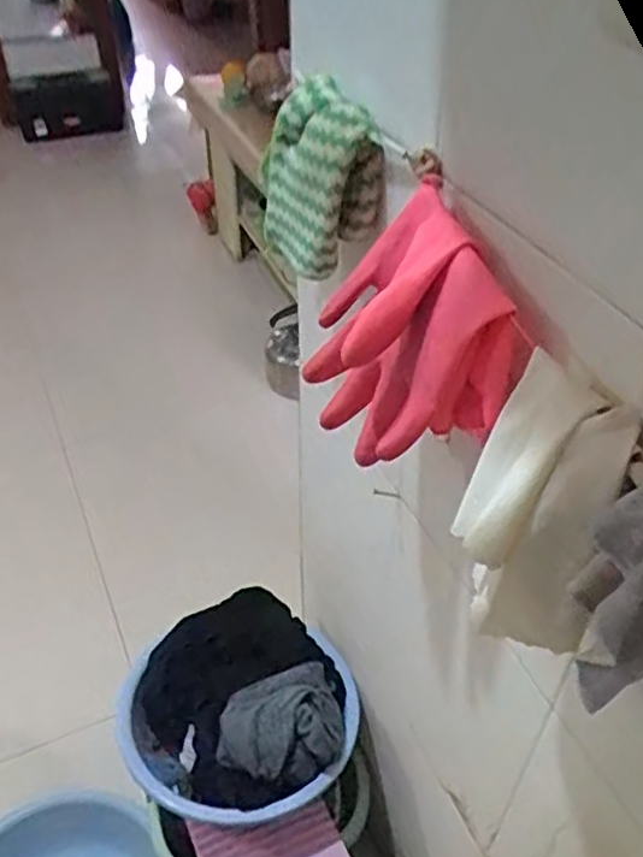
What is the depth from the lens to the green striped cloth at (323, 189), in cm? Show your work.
Opposite edges: (322, 75), (322, 280)
Actual span parallel to the image plane ≈ 17.2 cm
Span in pixels = 280 − 75 = 205 px
Focal length ≈ 750 px
Depth = focal length × actual span / span in pixels = 750 × 17.2 / 205 = 62.9 cm
